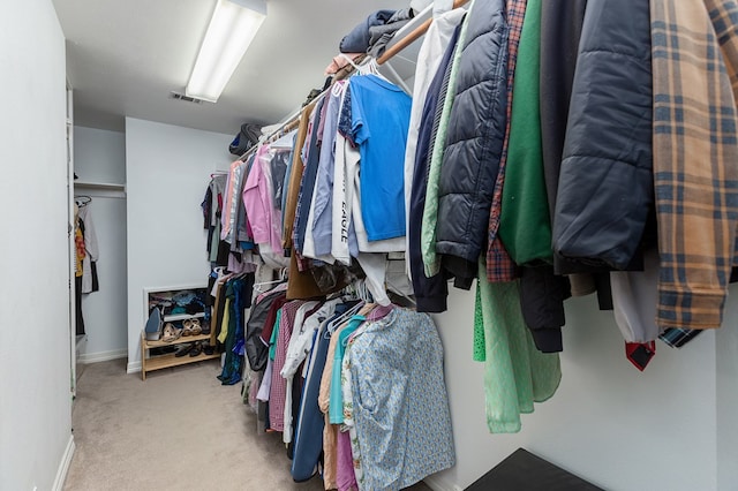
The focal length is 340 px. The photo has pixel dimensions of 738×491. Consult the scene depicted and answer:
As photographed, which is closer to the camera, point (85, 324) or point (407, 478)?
point (407, 478)

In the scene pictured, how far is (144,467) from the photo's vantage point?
1.85m

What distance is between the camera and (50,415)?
59.9 inches

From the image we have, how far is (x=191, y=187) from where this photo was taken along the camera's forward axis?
356 cm

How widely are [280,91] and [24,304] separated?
7.06 feet

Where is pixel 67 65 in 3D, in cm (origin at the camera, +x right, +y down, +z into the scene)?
(-204, -122, 227)

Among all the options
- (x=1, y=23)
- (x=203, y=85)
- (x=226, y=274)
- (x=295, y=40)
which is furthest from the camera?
(x=226, y=274)

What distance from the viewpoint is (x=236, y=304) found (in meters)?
2.96

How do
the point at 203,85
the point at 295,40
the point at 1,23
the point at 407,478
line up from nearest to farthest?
the point at 1,23 → the point at 407,478 → the point at 295,40 → the point at 203,85

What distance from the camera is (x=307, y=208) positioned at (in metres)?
1.37

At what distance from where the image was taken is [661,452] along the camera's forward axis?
917 millimetres

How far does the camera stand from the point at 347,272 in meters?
1.68

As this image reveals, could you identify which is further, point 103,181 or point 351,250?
point 103,181

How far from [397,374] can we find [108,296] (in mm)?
3617

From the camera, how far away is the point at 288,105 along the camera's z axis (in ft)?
9.78

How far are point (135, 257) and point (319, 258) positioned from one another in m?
2.85

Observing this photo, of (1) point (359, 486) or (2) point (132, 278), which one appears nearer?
(1) point (359, 486)

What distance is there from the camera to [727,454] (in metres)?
0.81

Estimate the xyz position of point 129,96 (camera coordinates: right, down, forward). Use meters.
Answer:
(-1.97, -1.23, 2.76)

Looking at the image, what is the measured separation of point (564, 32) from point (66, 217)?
2.46m

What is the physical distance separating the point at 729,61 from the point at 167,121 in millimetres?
3941

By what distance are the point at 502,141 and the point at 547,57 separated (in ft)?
0.49

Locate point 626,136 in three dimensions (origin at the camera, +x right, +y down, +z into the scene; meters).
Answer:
(0.35, -0.15, 0.46)
